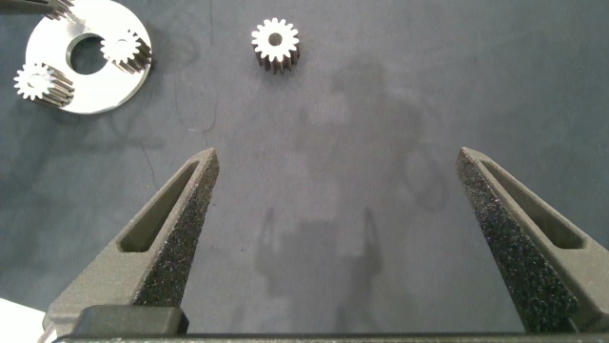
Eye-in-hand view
### need distance the smaller gear at column 276, row 42 to the surface at column 413, row 221
24.4 centimeters

### I need to know which is nearer the camera, the surface at column 533, row 314 or the surface at column 413, row 221.
the surface at column 533, row 314

### Find the depth of the surface at column 387, row 146.
34.0 centimeters

### depth of the smaller gear at column 276, row 42
33.8 centimeters

### Work out whether the surface at column 475, row 163 or the surface at column 202, row 57 is the more distant one.
the surface at column 202, row 57

### What is the depth value of the surface at column 130, row 84?
33.9 centimeters

